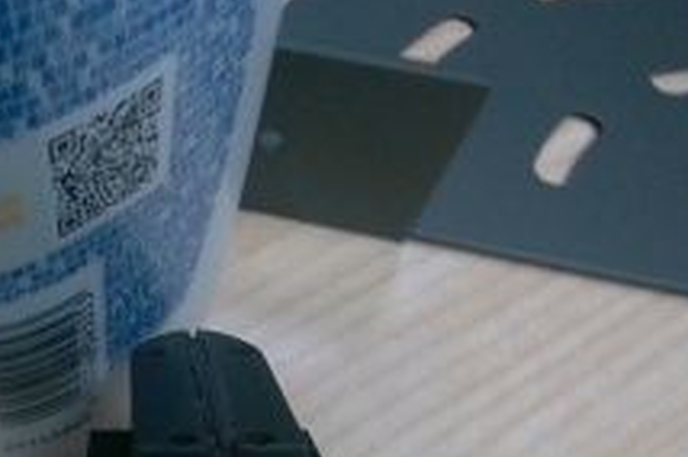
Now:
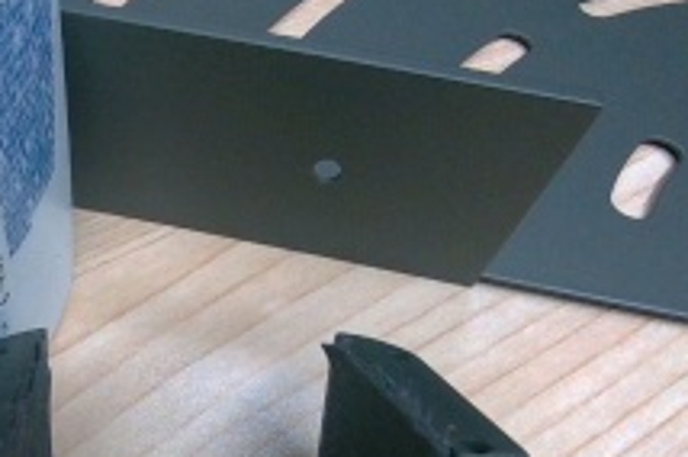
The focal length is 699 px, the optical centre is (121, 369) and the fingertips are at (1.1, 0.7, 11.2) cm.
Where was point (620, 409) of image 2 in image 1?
[523, 348]
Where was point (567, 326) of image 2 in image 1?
[485, 278]
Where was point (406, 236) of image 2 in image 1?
[344, 198]
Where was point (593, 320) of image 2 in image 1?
[507, 273]
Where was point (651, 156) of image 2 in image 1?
[576, 128]
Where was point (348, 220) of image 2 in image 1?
[293, 183]
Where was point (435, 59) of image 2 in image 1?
[377, 42]
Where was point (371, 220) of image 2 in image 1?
[312, 184]
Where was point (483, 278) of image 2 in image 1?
[413, 235]
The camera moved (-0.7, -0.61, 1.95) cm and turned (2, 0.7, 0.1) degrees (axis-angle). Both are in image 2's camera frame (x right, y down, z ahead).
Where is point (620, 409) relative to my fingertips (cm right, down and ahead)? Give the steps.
Same point in image 1: (523, 348)
Lens distortion: small
Without the rotation = (523, 348) rotated by (-2, -0.7, -0.1) degrees = (512, 372)
Parallax in x = 512 - 620 = -108 px
Pixels from centre = 512 - 121 = 391 px
Depth = (focal length * move right - pixels from centre * move ahead) / parallax = (699 * (-0.7) - 391 * 1.95) / (-108) = (-489.3 - 762.45) / (-108) = -1251.75 / (-108) = 11.6 cm
Right of the camera = (x - centre x) * depth / focal length = (620 - 121) * 11.6 / 699 = 8.3 cm
Down from the camera = (y - centre y) * depth / focal length = (409 - 369) * 11.6 / 699 = 0.7 cm
Offset = (right, down, depth) - fingertips = (8.3, 0.7, 11.6) - (1.1, 0.7, 11.2) = (7.2, 0.0, 0.4) cm
Is that point where the fingertips would close? no
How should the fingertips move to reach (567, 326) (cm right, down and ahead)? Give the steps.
Same point in image 1: (485, 278)
Lens distortion: small
Without the rotation = (485, 278) rotated by (-2, -0.7, -0.1) degrees = (473, 303)
Parallax in x = 473 - 567 = -94 px
Pixels from centre = 473 - 121 = 352 px
Depth = (focal length * move right - pixels from centre * move ahead) / parallax = (699 * (-0.7) - 352 * 1.95) / (-94) = (-489.3 - 686.4) / (-94) = -1175.7 / (-94) = 12.5 cm
Right of the camera = (x - centre x) * depth / focal length = (567 - 121) * 12.5 / 699 = 8.0 cm
Down from the camera = (y - centre y) * depth / focal length = (326 - 369) * 12.5 / 699 = -0.8 cm
Offset = (right, down, depth) - fingertips = (8.0, -0.8, 12.5) - (1.1, 0.7, 11.2) = (6.9, -1.5, 1.3) cm
Is that point where the fingertips would close? no
